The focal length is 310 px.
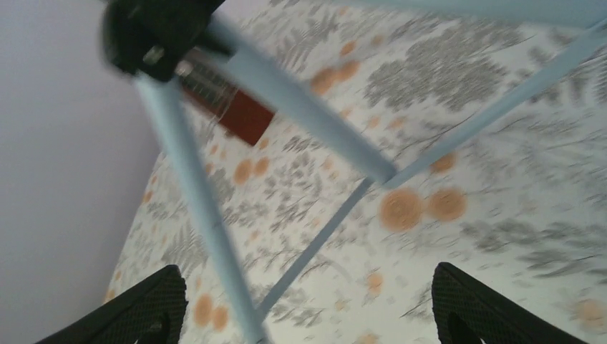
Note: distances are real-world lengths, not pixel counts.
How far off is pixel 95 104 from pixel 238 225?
0.50m

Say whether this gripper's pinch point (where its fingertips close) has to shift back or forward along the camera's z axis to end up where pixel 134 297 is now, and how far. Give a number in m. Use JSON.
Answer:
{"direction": "back", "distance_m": 0.023}

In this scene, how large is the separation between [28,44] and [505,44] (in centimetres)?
79.5

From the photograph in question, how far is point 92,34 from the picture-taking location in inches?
26.47

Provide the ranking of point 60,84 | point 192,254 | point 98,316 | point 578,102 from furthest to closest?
1. point 60,84
2. point 192,254
3. point 578,102
4. point 98,316

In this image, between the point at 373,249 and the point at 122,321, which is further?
the point at 373,249

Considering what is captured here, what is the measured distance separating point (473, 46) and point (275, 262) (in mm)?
298

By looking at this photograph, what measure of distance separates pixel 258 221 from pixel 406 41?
27.7 cm

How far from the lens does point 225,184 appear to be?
1.565ft

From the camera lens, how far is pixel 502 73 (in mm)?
261

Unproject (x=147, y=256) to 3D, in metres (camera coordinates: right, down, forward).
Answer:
(-0.288, 0.150, 0.558)

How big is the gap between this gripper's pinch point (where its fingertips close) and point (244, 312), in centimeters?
8.1

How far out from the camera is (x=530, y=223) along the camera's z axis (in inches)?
8.23

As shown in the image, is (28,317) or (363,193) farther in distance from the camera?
(28,317)

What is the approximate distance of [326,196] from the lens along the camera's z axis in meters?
0.34

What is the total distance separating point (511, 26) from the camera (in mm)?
270

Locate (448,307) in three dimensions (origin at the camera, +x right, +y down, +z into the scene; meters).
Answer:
(0.040, 0.037, 0.085)

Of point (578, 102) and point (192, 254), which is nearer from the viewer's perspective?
point (578, 102)

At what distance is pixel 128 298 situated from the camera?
7.2cm

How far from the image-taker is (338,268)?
0.960 feet

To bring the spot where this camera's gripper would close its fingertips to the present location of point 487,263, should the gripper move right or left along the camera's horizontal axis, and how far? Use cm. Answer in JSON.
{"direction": "right", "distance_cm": 12.8}

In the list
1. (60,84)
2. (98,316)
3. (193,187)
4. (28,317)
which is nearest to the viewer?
(98,316)

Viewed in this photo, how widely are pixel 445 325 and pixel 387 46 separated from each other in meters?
0.34

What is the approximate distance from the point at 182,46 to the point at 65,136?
26.70 inches

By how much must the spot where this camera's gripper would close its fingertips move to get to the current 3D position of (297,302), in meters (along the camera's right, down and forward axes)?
(-0.009, 0.094, 0.214)

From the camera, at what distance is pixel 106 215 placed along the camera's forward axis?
2.204ft

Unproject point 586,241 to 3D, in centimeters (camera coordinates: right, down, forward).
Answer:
(17.3, 4.1, 18.7)
